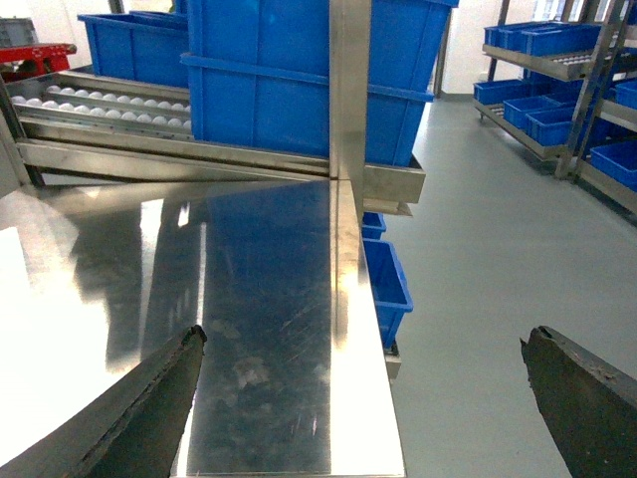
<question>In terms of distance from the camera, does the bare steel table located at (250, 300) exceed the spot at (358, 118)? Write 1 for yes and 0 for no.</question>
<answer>0</answer>
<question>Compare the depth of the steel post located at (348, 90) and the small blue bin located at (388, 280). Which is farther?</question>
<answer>the small blue bin</answer>
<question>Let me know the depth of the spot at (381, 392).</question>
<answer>13.1 in</answer>
